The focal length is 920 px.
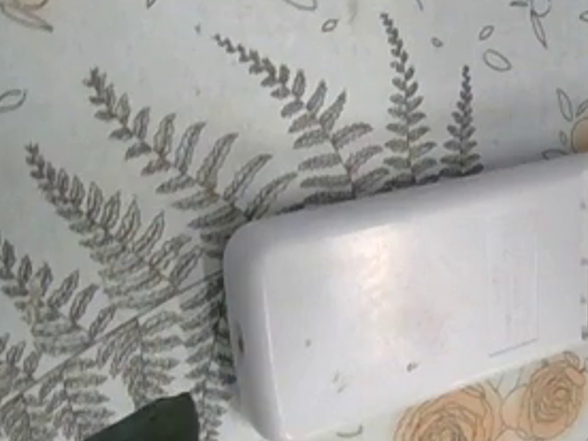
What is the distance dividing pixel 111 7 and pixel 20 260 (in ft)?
0.179

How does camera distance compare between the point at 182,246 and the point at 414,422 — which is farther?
the point at 414,422

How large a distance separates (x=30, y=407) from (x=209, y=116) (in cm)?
7.4

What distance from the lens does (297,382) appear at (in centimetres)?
21.0

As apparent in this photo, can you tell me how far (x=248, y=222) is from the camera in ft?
0.717

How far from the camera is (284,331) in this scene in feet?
0.677

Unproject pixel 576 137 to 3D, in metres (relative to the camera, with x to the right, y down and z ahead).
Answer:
(0.082, -0.024, 0.262)

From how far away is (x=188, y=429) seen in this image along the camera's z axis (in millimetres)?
148

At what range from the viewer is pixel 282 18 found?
214mm

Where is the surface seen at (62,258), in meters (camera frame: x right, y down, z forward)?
(-0.047, 0.009, 0.201)

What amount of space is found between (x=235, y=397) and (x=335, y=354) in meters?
0.029

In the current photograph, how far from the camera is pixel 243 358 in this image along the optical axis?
211 millimetres

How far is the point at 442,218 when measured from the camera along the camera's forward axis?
222 mm

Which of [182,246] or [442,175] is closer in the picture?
[182,246]

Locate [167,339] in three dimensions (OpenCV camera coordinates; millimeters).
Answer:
(-28, 28, 214)

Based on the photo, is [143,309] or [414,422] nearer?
[143,309]

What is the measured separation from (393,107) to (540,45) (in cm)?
5.0

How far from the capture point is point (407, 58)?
0.231 metres

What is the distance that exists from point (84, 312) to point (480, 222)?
0.096 metres

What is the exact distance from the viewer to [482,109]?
24.5 centimetres

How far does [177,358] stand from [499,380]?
3.97 inches
